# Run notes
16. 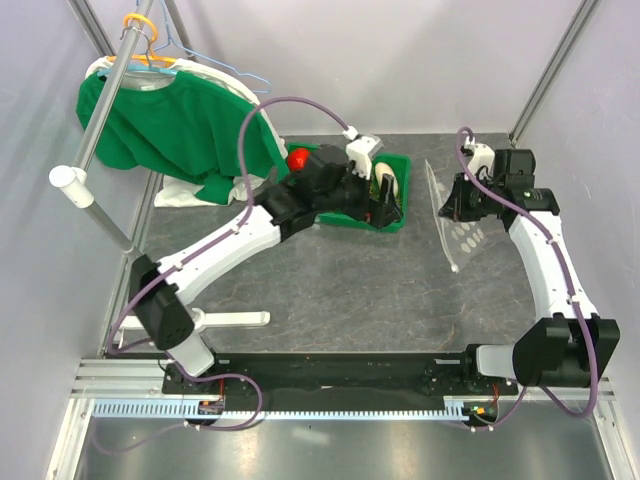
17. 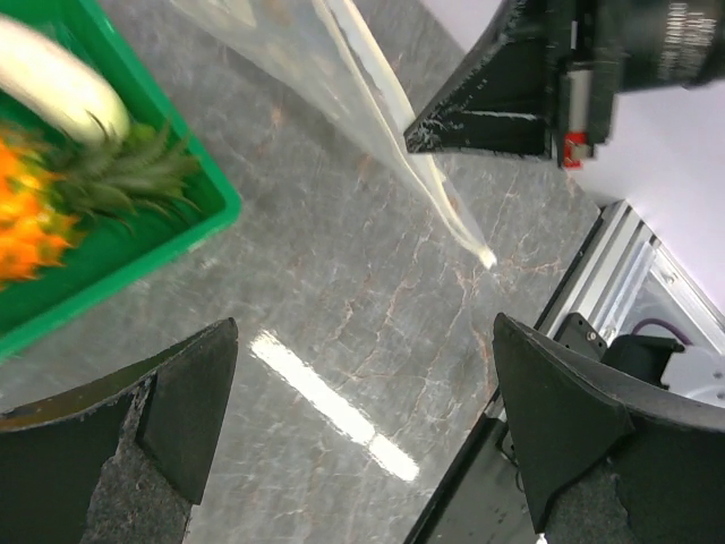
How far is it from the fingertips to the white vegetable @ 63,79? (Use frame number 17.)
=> Distance is 0.32 meters.
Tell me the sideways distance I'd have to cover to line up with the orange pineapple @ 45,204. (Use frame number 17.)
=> It comes to 0.20 meters to the left.
